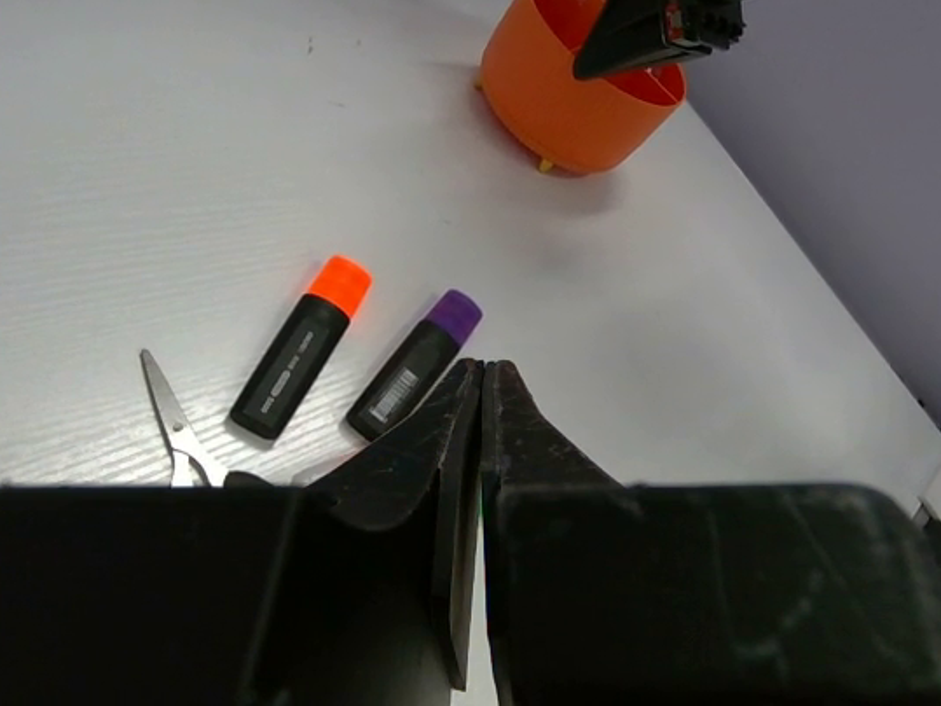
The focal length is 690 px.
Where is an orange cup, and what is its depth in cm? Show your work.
Location: (583, 128)
Opposite edges: (512, 2), (637, 146)
Size in the image = √((637 - 512)² + (146 - 2)²) = 191 px
True size ≈ 13.9 cm
Distance = focal length × true size / size in the image = 690 × 13.9 / 191 = 50.2 cm
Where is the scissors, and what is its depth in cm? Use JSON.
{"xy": [192, 456], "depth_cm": 27.7}
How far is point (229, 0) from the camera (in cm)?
44.9
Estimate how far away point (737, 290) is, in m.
0.599
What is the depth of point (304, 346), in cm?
31.9
